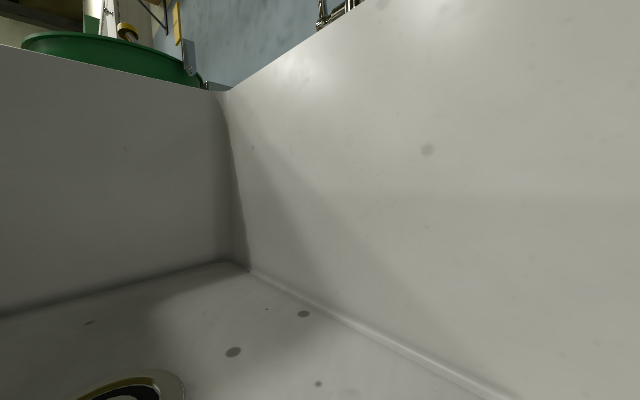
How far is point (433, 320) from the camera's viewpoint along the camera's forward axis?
0.611ft

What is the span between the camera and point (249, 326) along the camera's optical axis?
0.242 metres

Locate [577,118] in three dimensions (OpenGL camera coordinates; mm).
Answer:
(138, 44, -130)

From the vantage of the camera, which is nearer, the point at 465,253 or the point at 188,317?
the point at 465,253

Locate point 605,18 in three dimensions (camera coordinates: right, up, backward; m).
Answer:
(0.144, 0.092, -0.122)

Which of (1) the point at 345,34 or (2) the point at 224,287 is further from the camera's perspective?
(2) the point at 224,287

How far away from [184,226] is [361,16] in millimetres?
388

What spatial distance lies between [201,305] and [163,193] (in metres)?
0.201

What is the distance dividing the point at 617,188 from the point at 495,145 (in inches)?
2.28

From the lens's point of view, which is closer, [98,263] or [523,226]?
[523,226]

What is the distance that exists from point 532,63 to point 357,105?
0.128 m

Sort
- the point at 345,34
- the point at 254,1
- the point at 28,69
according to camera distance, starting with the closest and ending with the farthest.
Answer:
the point at 345,34
the point at 28,69
the point at 254,1

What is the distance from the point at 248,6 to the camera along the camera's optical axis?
1.914ft

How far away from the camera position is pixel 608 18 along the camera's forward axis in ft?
0.398

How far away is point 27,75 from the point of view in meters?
0.290

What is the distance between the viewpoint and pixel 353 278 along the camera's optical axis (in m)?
0.242

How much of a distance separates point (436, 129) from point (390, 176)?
0.166ft

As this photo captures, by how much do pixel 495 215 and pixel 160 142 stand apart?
444mm

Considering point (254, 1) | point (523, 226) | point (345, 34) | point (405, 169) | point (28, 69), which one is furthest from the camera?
point (254, 1)

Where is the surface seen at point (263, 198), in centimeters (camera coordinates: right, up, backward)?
(-8.4, 0.2, -36.0)

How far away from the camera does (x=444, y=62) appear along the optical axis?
17.6 centimetres

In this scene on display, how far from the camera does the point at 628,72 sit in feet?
0.384

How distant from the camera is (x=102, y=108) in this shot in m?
0.336
